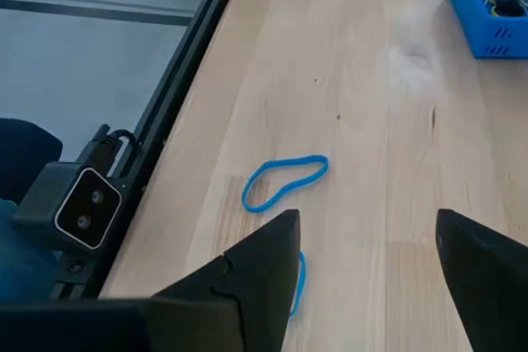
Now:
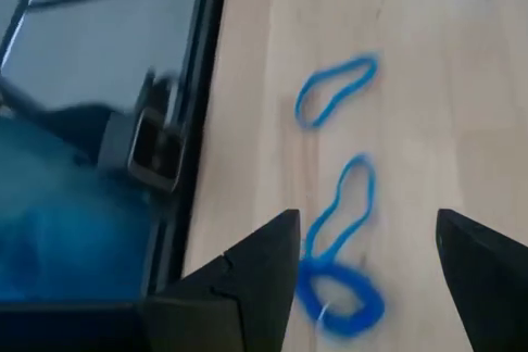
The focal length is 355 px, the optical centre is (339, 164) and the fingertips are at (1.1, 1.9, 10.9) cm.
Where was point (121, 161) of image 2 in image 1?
[46, 214]
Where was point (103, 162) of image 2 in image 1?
[24, 212]
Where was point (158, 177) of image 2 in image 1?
[83, 233]
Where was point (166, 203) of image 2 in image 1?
[81, 263]
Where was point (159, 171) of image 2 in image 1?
[85, 229]
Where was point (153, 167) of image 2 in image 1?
[79, 226]
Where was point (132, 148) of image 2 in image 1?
[62, 204]
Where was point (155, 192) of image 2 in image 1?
[72, 250]
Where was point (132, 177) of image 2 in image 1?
[55, 231]
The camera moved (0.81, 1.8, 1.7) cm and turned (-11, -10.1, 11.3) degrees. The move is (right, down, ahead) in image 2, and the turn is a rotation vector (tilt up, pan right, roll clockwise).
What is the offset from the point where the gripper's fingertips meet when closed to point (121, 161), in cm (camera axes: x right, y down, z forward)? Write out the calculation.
Same point in image 1: (46, 214)
Lens distortion: small
With the camera's turn undone = (46, 214) rotated by (11, 10.1, -11.3) degrees = (150, 187)
Shift in x = 150 - 121 = 29 px
Pixels from centre = 150 - 339 = -189 px
Depth = (focal length * move right - pixels from centre * move ahead) / shift = (355 * 0.81 - (-189) * 1.7) / 29 = (287.55 - (-321.3)) / 29 = 608.85 / 29 = 21.0 cm
Right of the camera ≈ -13.1 cm
Down from the camera ≈ -0.2 cm
Offset = (right, down, depth) - fingertips = (-13.1, -0.2, 21.0) - (1.1, 1.9, 10.9) = (-14.2, -2.1, 10.1) cm
Between the fingers? no
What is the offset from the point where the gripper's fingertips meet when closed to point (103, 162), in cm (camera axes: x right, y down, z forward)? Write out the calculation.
Same point in image 1: (24, 212)
Lens distortion: small
With the camera's turn undone = (24, 212) rotated by (11, 10.1, -11.3) degrees = (133, 189)
Shift in x = 133 - 103 = 30 px
Pixels from centre = 133 - 339 = -206 px
Depth = (focal length * move right - pixels from centre * move ahead) / shift = (355 * 0.81 - (-206) * 1.7) / 30 = (287.55 - (-350.2)) / 30 = 637.75 / 30 = 21.3 cm
Right of the camera = (x - centre x) * depth / focal length = (103 - 339) * 21.3 / 355 = -14.2 cm
Down from the camera = (y - centre y) * depth / focal length = (162 - 164) * 21.3 / 355 = -0.1 cm
Offset = (right, down, depth) - fingertips = (-14.2, -0.1, 21.3) - (1.1, 1.9, 10.9) = (-15.3, -2.0, 10.4) cm
Between the fingers? no
